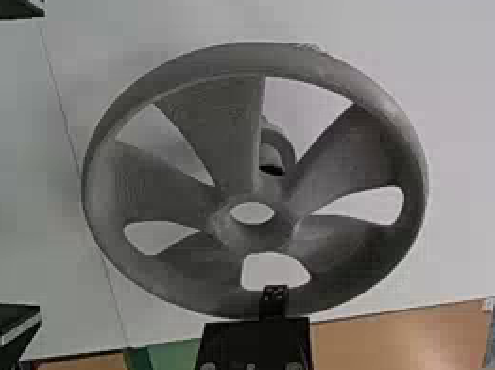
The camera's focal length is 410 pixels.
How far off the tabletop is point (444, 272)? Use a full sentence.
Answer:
Relative to the tabletop, the height of point (444, 272) is 0.0 inches.
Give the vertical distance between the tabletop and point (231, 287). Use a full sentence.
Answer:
Point (231, 287) is 3.3 inches above the tabletop.
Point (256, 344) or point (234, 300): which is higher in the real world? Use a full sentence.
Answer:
Of point (256, 344) and point (234, 300), point (256, 344) is higher.
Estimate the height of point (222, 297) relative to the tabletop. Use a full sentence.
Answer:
Relative to the tabletop, the height of point (222, 297) is 3.6 inches.
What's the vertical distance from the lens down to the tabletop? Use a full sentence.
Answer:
The lens's height over the tabletop is 16.7 inches.
